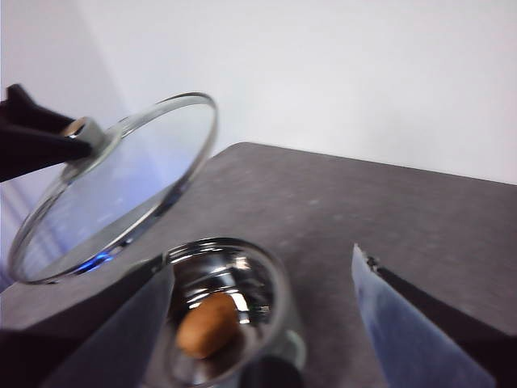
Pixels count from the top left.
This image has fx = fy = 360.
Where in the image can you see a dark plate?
not in the image

